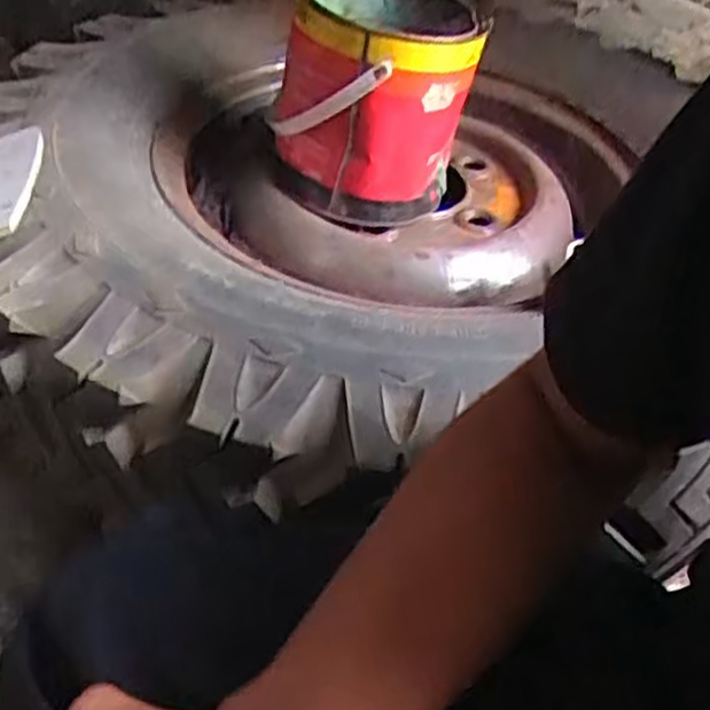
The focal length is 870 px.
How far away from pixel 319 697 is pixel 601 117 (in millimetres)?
748

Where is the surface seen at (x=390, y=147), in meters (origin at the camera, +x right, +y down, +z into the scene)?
(0.027, -0.156, 0.665)

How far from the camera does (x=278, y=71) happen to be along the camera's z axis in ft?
2.810

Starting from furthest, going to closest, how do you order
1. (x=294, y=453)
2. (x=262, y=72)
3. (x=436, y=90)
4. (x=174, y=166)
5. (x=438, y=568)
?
(x=262, y=72) > (x=174, y=166) > (x=436, y=90) > (x=294, y=453) > (x=438, y=568)

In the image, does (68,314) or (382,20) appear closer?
(68,314)

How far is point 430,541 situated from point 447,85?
39.1 cm

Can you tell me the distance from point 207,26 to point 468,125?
0.286m

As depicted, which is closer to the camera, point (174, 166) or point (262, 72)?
point (174, 166)

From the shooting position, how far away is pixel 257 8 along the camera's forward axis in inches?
36.95

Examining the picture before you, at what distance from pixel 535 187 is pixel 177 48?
0.369 meters

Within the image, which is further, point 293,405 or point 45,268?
point 45,268

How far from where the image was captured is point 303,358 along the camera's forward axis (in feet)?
1.770

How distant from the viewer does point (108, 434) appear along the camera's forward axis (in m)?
0.539

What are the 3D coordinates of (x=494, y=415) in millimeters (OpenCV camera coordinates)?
(69, 30, 430)

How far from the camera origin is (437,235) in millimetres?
735

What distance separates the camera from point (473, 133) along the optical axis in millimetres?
809

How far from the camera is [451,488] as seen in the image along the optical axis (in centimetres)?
40.9

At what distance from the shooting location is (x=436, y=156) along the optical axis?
71.0 cm

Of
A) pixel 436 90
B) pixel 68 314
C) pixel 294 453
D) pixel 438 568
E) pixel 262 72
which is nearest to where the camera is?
pixel 438 568

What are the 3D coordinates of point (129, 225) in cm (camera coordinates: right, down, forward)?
(-15.6, -9.0, 60.8)

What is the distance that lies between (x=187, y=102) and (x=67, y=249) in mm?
333

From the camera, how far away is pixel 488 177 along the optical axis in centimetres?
81.8

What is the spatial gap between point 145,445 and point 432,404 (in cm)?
18.0
